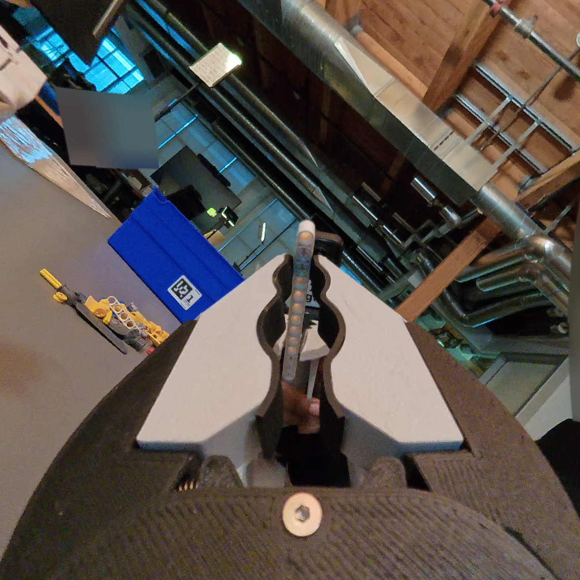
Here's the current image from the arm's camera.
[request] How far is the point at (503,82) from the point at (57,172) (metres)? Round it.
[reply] 3.30m
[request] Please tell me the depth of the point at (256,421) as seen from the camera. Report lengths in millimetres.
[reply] 69mm
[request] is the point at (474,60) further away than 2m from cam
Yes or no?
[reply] Yes
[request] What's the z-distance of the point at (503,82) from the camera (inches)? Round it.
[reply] 102in
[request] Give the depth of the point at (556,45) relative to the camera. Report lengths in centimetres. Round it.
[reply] 214cm
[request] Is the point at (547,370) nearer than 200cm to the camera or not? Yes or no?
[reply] No
